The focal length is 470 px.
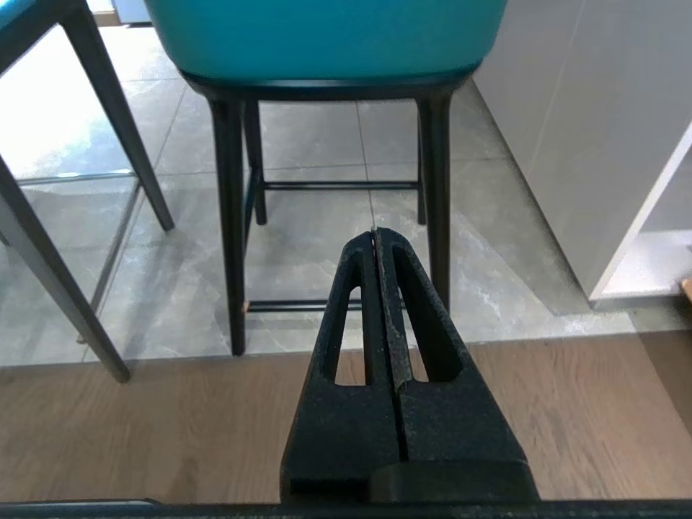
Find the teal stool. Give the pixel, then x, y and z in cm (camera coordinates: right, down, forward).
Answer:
(325,36), at (-2.1, -22.1, 45.5)

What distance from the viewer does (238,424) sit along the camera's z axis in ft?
2.67

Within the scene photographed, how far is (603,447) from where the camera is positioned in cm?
77.8

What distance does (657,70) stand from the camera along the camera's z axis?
65.0 cm

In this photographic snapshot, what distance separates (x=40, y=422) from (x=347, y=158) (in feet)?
3.19

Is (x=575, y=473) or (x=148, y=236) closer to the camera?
(x=575, y=473)

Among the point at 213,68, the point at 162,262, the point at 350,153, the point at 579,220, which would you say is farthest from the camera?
the point at 350,153

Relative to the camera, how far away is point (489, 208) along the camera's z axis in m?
1.19

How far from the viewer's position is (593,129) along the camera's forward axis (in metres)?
0.81

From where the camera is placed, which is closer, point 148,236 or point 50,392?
point 50,392

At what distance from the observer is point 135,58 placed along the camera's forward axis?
184.5 cm

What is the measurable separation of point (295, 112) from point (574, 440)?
1236 millimetres

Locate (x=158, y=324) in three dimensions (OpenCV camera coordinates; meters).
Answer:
(-0.393, 0.135, 0.960)

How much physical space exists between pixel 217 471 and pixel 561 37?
40.04 inches

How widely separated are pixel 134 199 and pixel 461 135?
0.94 metres

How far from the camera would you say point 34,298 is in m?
1.01

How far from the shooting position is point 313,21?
0.44 metres

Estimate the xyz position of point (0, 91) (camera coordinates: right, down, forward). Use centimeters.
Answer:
(-127.5, -61.9, 167.2)
